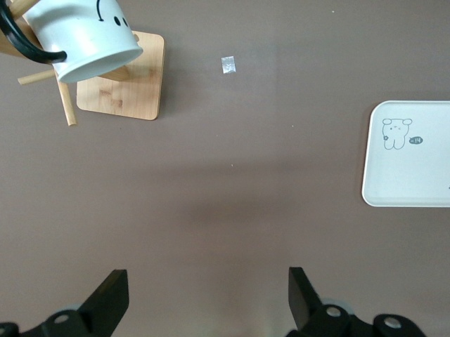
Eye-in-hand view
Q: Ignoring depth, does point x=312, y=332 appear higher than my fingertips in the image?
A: No.
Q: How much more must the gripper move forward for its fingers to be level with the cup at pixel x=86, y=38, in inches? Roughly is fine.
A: Approximately 4 in.
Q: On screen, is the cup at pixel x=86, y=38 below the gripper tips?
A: No.
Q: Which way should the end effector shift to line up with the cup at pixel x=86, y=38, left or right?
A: Left.
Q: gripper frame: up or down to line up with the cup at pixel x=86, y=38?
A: Up.
